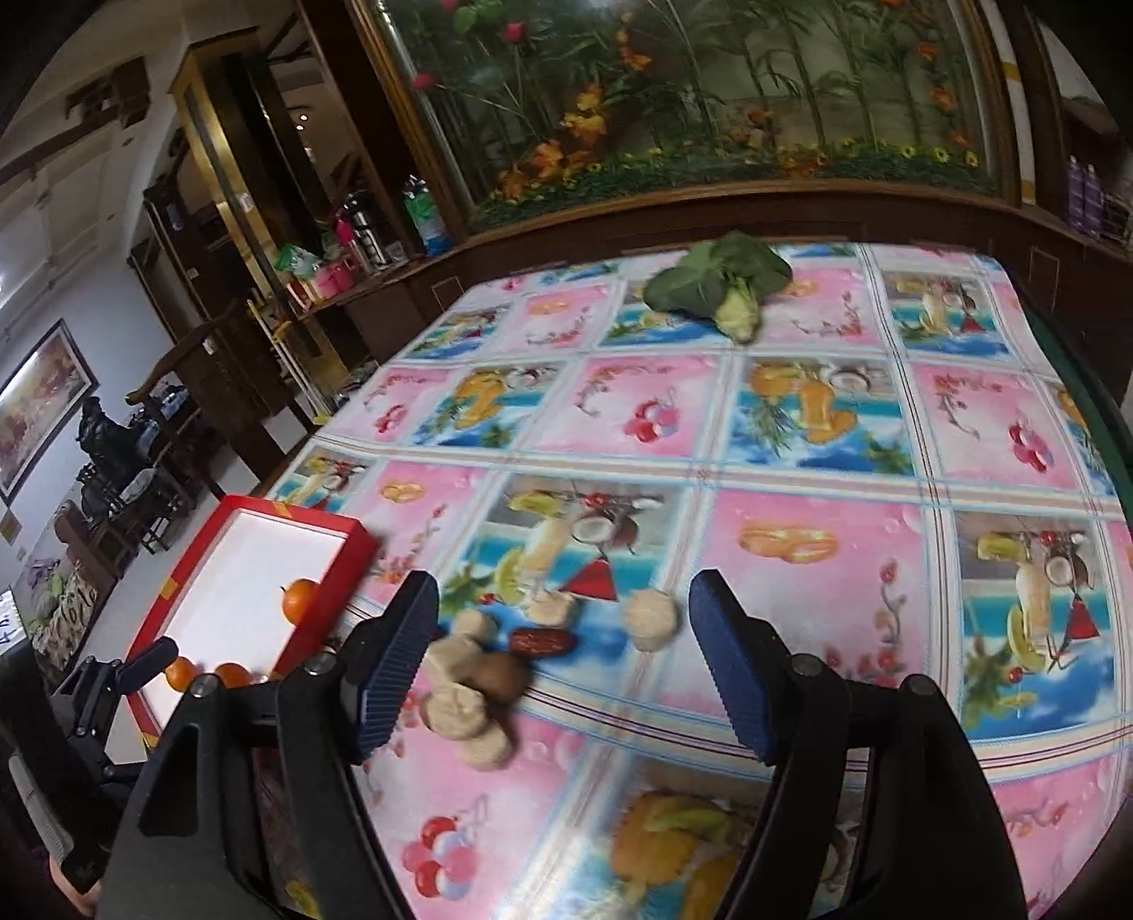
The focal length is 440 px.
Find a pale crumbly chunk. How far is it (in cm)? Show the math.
Pixel: (651, 611)
Edges: (624, 624), (677, 615)
Size in the image = sqrt((677 - 624)^2 + (624 - 615)^2) = 54 px
True size: about 2.4 cm
Distance from the camera = focal length * true size / size in the image = 440 * 2.4 / 54 = 19.6 cm
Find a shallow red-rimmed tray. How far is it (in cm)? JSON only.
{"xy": [218, 605], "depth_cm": 29.9}
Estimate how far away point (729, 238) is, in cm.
32.2
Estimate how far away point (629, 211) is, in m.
1.059
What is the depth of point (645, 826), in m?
0.128
